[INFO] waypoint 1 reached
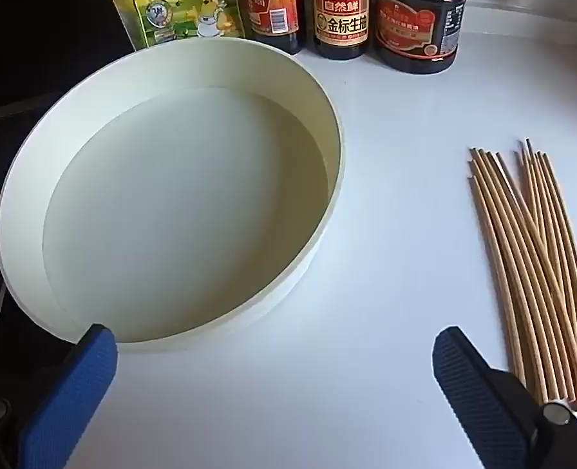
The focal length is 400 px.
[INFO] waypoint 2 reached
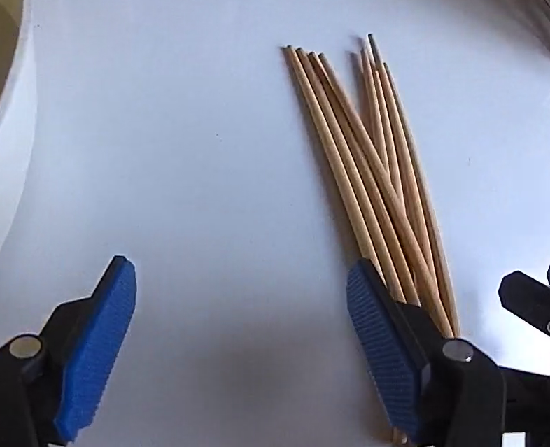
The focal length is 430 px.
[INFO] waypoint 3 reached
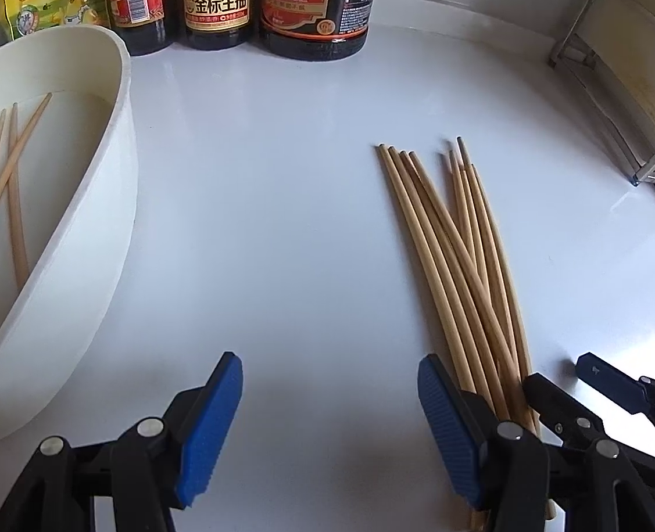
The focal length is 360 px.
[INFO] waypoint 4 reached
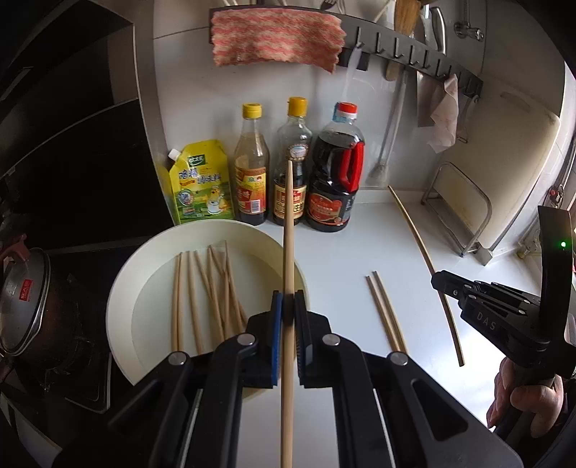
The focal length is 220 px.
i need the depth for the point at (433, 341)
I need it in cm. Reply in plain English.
The camera is 29.8 cm from the point at (433, 341).
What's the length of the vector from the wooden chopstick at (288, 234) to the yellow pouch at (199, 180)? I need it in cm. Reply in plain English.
Just about 34.0 cm.
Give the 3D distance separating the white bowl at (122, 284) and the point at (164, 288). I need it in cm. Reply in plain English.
Estimated: 7.4 cm.
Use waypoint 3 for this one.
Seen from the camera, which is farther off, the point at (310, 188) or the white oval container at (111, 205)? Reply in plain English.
The point at (310, 188).
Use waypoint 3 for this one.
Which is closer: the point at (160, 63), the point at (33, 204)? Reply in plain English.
Looks like the point at (33, 204).
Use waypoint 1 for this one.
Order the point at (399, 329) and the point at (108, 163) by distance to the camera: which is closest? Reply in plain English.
The point at (399, 329) sits closer.
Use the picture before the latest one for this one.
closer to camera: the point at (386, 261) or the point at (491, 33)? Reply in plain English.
the point at (386, 261)
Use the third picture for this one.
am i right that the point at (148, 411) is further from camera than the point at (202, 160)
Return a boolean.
false
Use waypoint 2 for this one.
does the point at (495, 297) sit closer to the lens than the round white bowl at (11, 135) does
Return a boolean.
false
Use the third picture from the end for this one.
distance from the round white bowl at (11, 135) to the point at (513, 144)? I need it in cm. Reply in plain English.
It's about 31.0 cm.
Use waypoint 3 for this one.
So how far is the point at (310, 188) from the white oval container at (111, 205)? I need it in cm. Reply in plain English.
11.7 cm or so.
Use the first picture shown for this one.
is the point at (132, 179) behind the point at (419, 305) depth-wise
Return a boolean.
true
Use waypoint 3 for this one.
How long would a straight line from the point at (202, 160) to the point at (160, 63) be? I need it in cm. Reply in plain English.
Somewhere around 14.3 cm.
